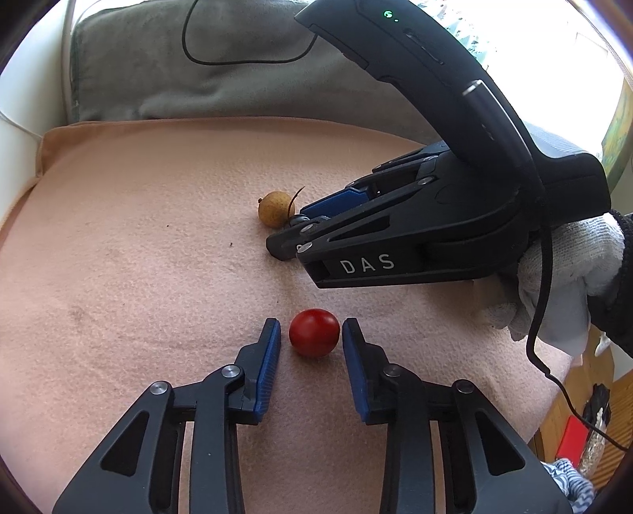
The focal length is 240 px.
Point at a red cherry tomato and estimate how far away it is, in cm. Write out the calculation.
Location: (313, 332)
Opposite edges: (289, 333), (339, 333)
Apparent size = 339 - 289 = 50 px
True size ~ 2.4 cm
Distance = focal length * true size / apparent size = 240 * 2.4 / 50 = 11.5 cm
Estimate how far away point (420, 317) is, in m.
0.152
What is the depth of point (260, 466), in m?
0.078
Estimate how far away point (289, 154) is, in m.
0.247
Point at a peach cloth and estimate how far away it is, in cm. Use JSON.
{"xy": [139, 272], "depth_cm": 12.4}
